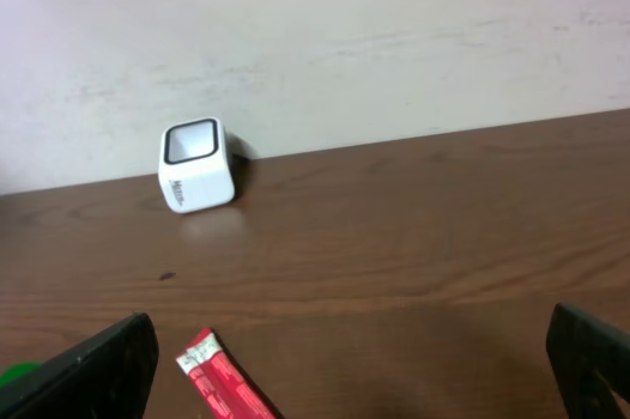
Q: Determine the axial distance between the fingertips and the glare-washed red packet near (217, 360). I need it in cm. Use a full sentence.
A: Looking down the gripper's axis, the fingertips are behind the glare-washed red packet near (217, 360) by 14.0 cm.
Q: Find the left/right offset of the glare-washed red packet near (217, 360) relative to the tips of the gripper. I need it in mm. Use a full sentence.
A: Measured sideways from the fingers, the position of the glare-washed red packet near (217, 360) is 96 mm to the left.
